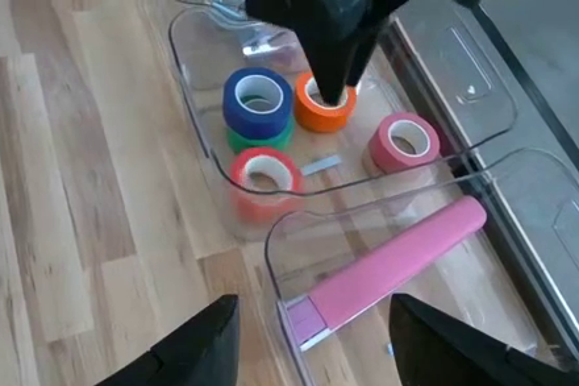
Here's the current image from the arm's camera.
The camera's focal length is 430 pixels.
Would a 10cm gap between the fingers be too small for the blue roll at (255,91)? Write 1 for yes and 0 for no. 0
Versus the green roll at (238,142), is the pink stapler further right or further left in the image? Right.
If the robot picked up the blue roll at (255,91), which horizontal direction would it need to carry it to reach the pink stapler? Right.
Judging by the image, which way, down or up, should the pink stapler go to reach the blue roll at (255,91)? Up.
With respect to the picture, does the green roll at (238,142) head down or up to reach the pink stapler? Down.
